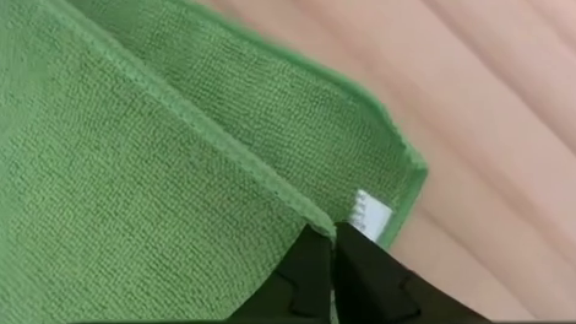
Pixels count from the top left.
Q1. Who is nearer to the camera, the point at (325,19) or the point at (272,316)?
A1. The nearer one is the point at (272,316).

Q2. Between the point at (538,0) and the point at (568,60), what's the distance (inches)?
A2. Around 1.0 in.

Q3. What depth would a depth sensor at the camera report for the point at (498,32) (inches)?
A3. The point at (498,32) sits about 5.8 in away.

